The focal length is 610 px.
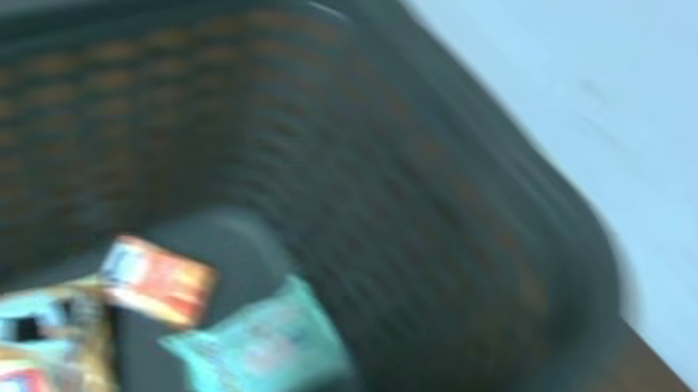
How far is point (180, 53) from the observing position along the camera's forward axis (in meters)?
0.380

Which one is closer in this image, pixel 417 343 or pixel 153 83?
pixel 153 83

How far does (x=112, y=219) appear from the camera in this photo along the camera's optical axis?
45.9 cm

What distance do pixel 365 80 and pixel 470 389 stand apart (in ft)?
0.684

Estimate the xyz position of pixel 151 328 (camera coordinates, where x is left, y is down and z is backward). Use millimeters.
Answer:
(152, 102, -458)

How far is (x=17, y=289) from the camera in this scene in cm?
43.7

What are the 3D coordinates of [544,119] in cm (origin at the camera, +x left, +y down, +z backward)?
(-20.2, -7.9, -65.4)

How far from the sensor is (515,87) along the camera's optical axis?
0.663 metres

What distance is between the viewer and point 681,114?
55.5 cm

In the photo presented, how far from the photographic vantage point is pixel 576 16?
0.589m

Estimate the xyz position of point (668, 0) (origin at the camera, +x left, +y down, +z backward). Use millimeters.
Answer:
(-264, -162, -528)

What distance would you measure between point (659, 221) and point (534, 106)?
165 mm

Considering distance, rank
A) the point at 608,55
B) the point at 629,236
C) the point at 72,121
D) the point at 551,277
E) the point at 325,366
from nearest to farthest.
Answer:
the point at 551,277 < the point at 72,121 < the point at 325,366 < the point at 608,55 < the point at 629,236

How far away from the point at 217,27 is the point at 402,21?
115 mm

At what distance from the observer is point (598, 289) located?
306 millimetres

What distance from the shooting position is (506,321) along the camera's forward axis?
360mm

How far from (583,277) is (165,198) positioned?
31.6 cm

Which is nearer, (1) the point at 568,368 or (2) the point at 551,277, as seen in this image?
(1) the point at 568,368

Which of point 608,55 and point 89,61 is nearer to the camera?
point 89,61

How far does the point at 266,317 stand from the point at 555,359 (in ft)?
0.815

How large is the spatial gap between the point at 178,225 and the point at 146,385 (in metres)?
0.139

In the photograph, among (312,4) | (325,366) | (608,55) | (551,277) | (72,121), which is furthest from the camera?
(608,55)

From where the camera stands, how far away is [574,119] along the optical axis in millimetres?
630
